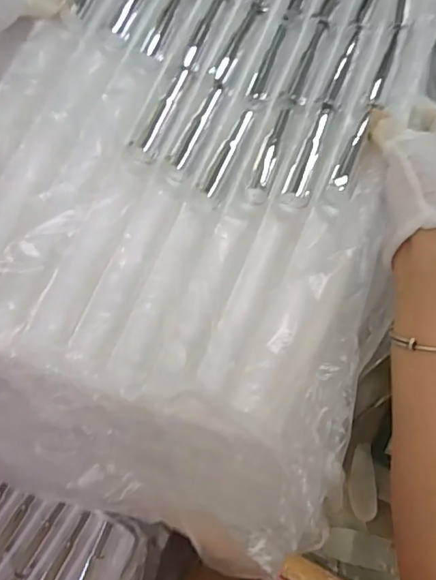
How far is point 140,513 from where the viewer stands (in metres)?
0.303

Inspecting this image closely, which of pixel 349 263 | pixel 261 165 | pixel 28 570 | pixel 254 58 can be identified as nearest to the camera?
pixel 349 263

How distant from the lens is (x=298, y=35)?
0.422 meters

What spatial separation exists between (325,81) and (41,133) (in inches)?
8.26

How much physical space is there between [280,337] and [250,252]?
0.239ft

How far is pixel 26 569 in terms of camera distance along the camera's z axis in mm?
498

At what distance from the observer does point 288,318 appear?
0.993 feet

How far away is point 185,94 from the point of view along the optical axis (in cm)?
40.7

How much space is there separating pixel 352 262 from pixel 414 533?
167 mm

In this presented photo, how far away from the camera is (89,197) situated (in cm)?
37.3

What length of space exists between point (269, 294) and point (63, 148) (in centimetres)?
18.0

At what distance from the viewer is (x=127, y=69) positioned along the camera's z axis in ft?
1.331

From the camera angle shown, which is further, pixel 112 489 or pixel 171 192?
pixel 171 192

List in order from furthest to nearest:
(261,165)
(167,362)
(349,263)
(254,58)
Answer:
(254,58), (261,165), (167,362), (349,263)

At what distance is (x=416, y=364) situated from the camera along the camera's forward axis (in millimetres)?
311

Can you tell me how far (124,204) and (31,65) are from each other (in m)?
0.118

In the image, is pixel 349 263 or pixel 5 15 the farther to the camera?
pixel 5 15

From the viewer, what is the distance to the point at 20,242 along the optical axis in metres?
0.348

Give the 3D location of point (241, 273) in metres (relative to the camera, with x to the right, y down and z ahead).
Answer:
(0.017, -0.010, 0.342)

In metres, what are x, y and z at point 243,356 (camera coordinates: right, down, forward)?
(0.017, 0.041, 0.317)

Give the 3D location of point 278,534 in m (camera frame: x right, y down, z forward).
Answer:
(0.029, 0.116, 0.240)

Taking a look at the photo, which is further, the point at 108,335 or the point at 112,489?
the point at 108,335

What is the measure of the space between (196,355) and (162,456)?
2.48 inches
